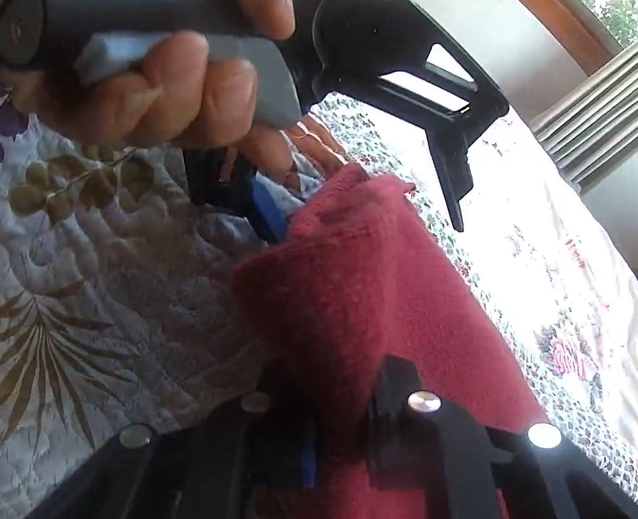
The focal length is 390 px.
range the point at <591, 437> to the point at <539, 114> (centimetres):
155.2
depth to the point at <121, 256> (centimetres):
19.3
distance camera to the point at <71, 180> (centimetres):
18.8
